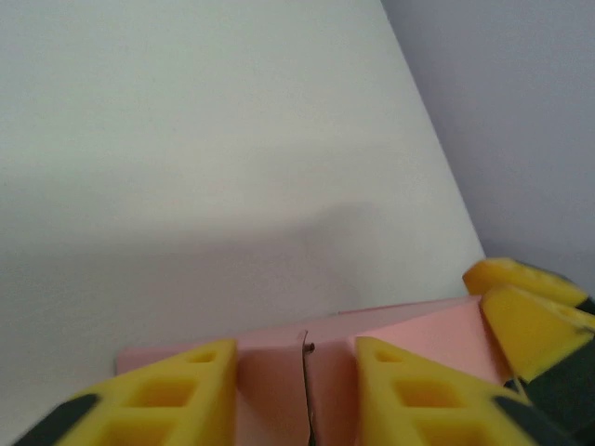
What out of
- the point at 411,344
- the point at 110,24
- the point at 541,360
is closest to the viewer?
the point at 411,344

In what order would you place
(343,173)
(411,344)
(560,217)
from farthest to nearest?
(560,217)
(343,173)
(411,344)

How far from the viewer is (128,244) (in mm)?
162

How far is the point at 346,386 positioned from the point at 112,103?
16.9 centimetres

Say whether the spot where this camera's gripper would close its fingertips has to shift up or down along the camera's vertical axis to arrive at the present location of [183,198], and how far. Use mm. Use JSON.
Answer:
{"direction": "up", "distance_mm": 47}

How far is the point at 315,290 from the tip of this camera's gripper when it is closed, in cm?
14.8

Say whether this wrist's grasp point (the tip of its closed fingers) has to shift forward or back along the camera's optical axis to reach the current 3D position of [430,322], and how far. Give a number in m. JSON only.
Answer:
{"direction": "forward", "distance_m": 0.031}

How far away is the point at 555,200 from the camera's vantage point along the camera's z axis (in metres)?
0.560

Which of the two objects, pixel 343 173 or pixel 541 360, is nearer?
pixel 541 360

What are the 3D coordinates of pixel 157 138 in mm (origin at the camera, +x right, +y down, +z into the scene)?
(-71, -44, 190)

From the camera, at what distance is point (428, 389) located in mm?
71

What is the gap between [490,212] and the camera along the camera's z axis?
618 millimetres

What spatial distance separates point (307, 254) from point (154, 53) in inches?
6.00

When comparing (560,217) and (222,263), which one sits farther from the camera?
(560,217)

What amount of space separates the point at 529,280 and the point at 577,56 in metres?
0.514

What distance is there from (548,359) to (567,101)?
0.527 m

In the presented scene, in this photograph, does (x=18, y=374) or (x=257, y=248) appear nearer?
(x=18, y=374)

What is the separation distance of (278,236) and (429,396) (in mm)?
168

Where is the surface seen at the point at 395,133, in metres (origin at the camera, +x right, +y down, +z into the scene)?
(0.121, -0.107, 0.433)

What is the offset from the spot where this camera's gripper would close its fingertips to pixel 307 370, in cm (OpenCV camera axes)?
(0.1, -0.2, -1.2)

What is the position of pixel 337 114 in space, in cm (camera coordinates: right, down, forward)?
(4.0, -10.2, 34.2)

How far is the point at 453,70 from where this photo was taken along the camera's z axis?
60.6 centimetres

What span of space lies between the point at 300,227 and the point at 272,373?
17.0 centimetres

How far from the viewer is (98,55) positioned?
0.179 meters

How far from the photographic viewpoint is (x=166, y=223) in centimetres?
17.9

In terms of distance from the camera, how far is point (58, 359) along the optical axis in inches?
5.11

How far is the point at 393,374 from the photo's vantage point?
7.2cm
